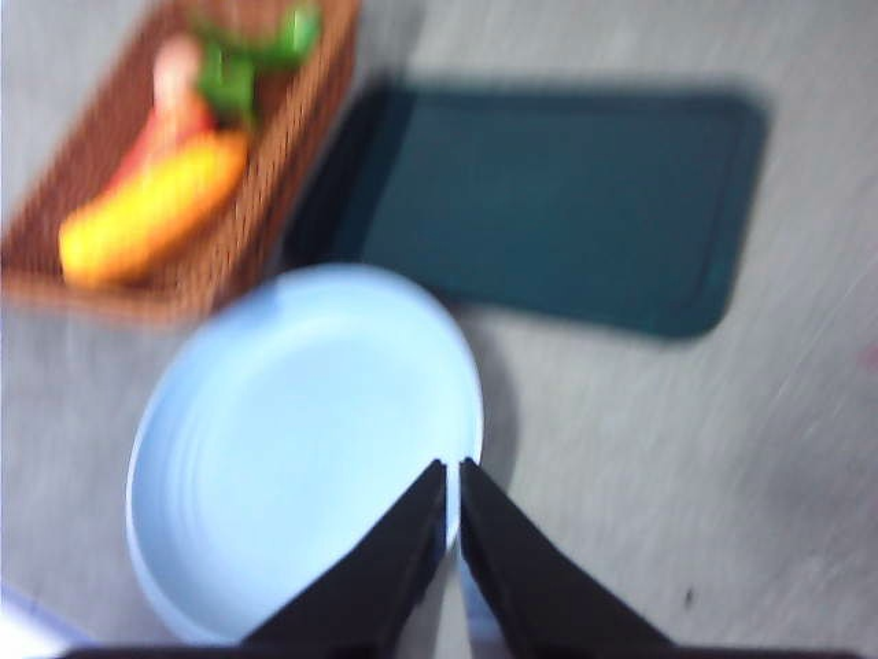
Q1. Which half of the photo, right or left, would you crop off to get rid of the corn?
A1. Left.

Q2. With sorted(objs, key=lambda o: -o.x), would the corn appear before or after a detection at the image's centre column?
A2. After.

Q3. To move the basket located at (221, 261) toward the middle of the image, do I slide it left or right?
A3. Right.

